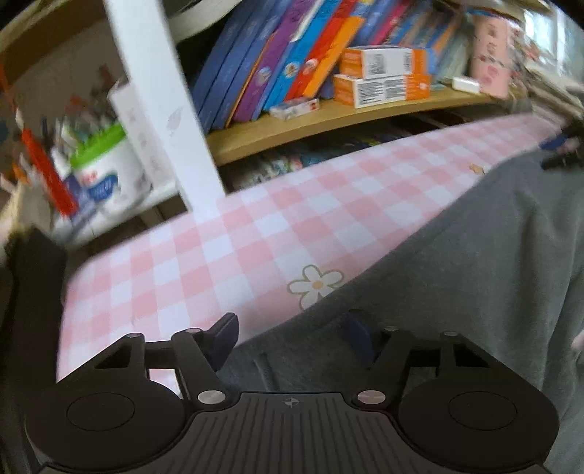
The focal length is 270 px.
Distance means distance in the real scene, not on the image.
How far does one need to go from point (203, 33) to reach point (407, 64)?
11.09 inches

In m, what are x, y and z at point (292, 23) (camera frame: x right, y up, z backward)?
(-0.001, 0.289, -0.255)

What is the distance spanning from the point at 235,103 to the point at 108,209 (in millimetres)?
214

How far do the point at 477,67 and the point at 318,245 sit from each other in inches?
18.55

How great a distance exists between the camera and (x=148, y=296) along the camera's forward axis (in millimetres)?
205

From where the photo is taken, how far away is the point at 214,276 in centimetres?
20.9

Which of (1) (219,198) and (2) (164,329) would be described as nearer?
(2) (164,329)

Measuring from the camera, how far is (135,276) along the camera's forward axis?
0.730 ft

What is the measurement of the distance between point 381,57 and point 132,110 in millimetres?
319

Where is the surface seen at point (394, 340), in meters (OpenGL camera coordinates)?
(0.036, -0.031, -0.089)

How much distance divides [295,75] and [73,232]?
37.4cm

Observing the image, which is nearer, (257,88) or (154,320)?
(154,320)

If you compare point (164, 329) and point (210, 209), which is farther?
point (210, 209)

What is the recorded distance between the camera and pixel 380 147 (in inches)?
12.11

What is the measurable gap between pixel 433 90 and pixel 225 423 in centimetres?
51.0

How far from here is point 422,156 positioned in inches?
11.27

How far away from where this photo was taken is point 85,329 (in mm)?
188

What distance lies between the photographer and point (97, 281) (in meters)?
0.23

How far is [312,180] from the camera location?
0.907 feet

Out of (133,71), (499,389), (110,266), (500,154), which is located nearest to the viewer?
(499,389)

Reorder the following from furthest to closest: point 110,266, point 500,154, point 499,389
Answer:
point 500,154 → point 110,266 → point 499,389

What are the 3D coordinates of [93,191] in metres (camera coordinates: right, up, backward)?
(-0.248, 0.076, -0.269)

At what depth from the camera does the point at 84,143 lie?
0.864ft
